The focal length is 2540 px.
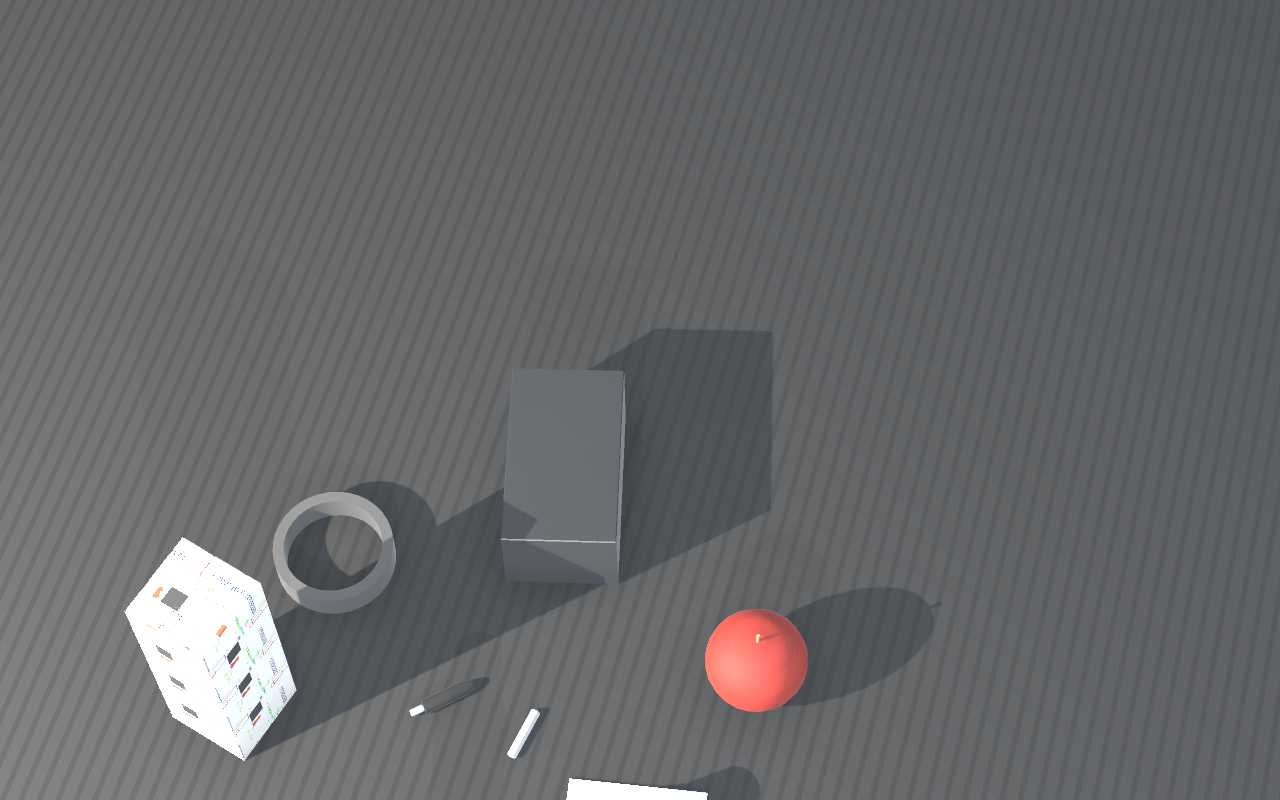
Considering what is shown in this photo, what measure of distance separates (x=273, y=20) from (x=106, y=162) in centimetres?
19.8

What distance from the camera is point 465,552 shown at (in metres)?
1.976

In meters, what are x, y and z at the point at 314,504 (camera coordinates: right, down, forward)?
(-0.252, 0.081, 1.970)

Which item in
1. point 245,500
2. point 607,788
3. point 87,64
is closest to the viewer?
point 607,788

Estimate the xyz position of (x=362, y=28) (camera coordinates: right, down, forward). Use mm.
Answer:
(-242, -324, 2222)

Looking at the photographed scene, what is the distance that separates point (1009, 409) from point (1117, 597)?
18.0 centimetres

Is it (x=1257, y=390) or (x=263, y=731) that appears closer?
(x=263, y=731)

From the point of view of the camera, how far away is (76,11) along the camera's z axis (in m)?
2.234

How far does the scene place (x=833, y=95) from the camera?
2.182 metres

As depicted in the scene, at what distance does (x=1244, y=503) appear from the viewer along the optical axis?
1.989 m

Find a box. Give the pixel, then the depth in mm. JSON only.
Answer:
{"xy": [564, 476], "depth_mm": 1923}

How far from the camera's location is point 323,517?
199.1 centimetres

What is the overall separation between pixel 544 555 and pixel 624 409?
14.9cm

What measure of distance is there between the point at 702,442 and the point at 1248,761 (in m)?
0.484

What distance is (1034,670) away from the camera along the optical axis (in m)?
1.923

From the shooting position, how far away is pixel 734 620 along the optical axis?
1.878 metres

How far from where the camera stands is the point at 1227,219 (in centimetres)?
211.6

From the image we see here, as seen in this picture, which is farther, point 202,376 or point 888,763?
point 202,376
